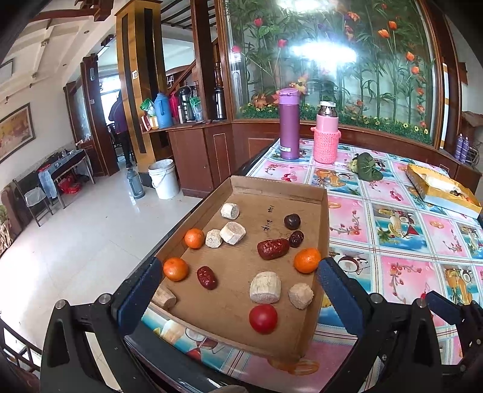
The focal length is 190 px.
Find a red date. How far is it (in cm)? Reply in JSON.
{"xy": [269, 250], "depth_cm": 23.8}
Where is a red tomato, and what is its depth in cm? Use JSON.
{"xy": [264, 317], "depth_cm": 15.8}
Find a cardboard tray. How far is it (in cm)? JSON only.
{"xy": [219, 313], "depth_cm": 18.9}
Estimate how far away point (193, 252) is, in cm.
27.2
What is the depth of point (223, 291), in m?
0.21
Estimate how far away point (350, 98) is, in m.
1.05
